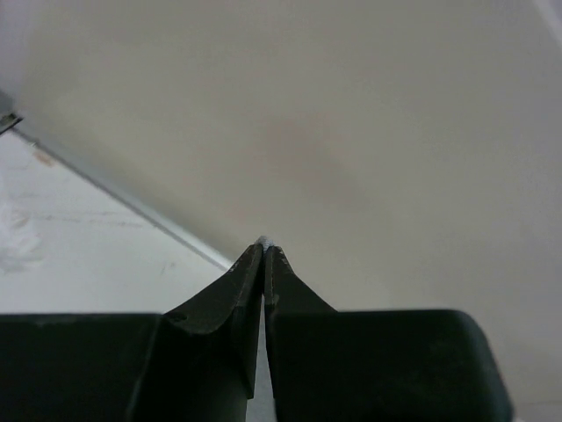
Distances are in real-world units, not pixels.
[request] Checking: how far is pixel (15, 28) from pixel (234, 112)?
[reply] 0.292 metres
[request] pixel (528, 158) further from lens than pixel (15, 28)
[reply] no
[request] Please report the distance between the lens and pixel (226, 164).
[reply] 0.487 metres
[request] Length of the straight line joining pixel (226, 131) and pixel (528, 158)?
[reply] 0.349 metres
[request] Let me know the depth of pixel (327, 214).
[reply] 0.505 metres
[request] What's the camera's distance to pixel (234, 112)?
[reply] 0.420 metres
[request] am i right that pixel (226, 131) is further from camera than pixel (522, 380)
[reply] no
